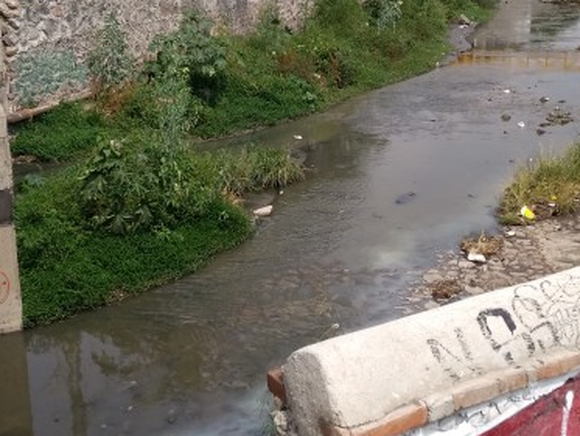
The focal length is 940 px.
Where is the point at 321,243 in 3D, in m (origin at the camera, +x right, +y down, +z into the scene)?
(0.35, 0.29, 10.44)

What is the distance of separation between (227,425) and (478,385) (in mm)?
4423

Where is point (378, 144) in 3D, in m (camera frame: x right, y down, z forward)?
(1.42, -1.18, 14.96)

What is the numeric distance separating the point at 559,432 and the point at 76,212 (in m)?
7.51

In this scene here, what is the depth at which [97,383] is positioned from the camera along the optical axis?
764 cm

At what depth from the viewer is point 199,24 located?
1575cm

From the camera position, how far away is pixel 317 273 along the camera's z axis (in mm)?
9559

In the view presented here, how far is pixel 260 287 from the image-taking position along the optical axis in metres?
9.25

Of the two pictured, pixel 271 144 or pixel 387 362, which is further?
pixel 271 144

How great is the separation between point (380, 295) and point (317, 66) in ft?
33.0

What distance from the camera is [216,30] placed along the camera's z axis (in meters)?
16.6

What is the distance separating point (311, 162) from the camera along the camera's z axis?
45.4ft

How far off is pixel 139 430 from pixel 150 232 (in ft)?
10.6

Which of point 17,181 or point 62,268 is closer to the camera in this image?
point 62,268

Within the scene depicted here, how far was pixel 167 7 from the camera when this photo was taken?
1545 centimetres

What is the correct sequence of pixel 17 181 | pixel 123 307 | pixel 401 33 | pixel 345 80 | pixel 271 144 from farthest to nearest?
pixel 401 33 > pixel 345 80 > pixel 271 144 > pixel 17 181 > pixel 123 307

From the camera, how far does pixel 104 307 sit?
888 centimetres

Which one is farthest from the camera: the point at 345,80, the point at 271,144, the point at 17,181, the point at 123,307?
the point at 345,80

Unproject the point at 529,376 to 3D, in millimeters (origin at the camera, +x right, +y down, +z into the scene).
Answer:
(728, 479, 2846)

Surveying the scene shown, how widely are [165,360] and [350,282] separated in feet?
7.27

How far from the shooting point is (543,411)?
9.69 ft

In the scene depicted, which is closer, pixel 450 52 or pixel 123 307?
pixel 123 307

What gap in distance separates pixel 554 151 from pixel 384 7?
409 inches
